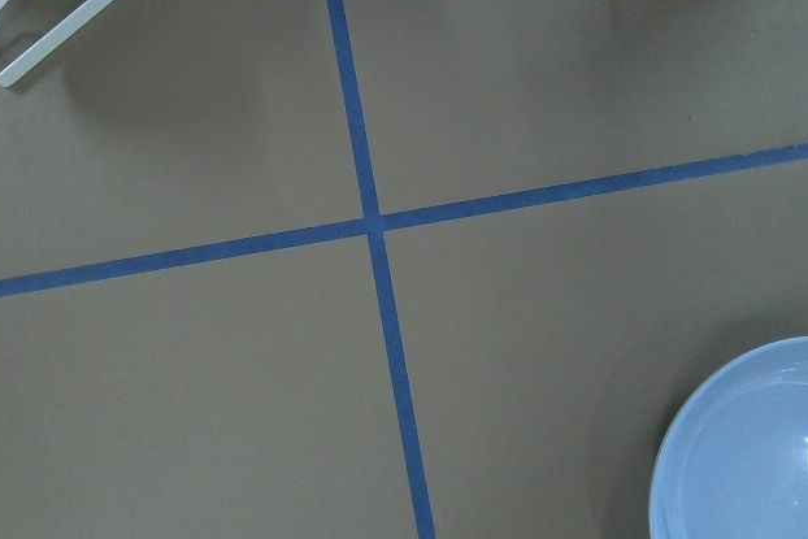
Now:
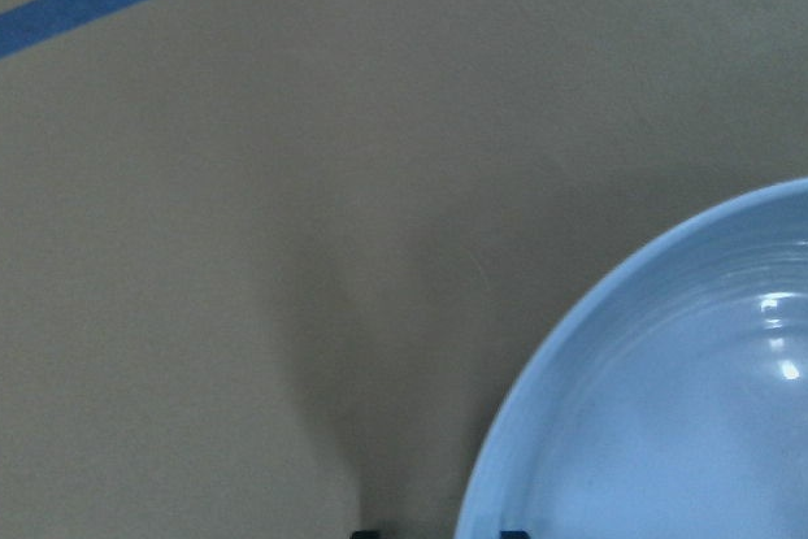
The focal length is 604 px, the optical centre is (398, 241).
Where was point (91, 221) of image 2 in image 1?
[527, 312]
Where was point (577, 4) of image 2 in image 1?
[743, 279]
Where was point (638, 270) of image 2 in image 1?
[742, 399]
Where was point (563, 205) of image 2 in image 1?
[716, 361]
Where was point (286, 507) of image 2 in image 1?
[569, 451]
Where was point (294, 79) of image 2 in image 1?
[619, 279]
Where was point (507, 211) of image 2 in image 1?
[692, 356]
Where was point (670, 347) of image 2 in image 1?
[749, 436]
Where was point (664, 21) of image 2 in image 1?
[779, 295]
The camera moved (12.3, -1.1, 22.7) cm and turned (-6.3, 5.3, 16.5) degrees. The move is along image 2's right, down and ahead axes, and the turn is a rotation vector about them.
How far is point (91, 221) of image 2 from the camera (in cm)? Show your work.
Same point in image 1: (527, 312)
Lens distortion: small
Without the rotation = (527, 312) rotated by (6.3, -5.3, -16.5) degrees = (475, 215)
Disparity in x = 475 - 91 = 384 px
Pixels from centre = 475 - 398 = 77 px
Depth = (focal length · move right - pixels from centre · move ahead) / disparity = (604 · 12.3 - 77 · 22.7) / 384 = (7429.2 - 1747.9) / 384 = 5681.3 / 384 = 14.8 cm
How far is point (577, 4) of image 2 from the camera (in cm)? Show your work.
Same point in image 1: (743, 279)
Lens distortion: small
Without the rotation = (743, 279) rotated by (6.3, -5.3, -16.5) degrees = (663, 125)
Disparity in y = 125 - 4 = 121 px
Pixels from centre = 125 - 241 = -116 px
Depth = (focal length · move down - pixels from centre · move ahead) / disparity = (604 · (-1.1) - (-116) · 22.7) / 121 = (-664.4 - (-2633.2)) / 121 = 1968.8 / 121 = 16.3 cm
